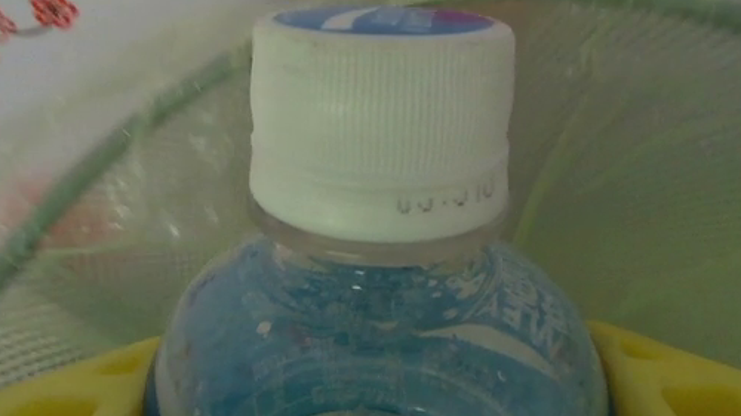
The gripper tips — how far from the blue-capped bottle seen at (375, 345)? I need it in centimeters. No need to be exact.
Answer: approx 3cm
